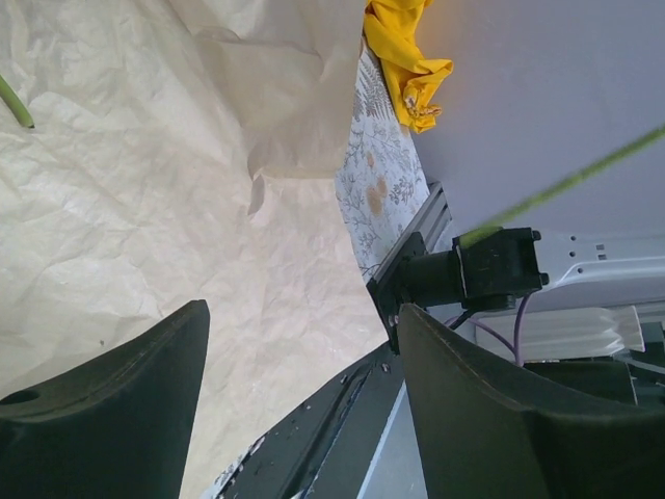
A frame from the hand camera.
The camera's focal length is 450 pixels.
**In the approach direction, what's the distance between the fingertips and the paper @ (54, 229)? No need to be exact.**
Roughly 6 centimetres ahead of the tips.

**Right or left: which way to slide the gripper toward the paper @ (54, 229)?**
Left, judging by the image.

